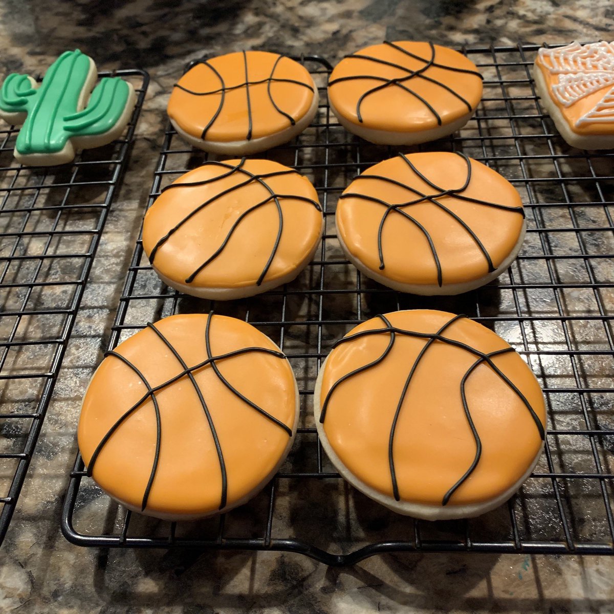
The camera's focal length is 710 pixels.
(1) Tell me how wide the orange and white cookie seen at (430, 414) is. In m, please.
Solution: 0.08
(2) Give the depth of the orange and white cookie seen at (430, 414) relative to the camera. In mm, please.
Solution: 229
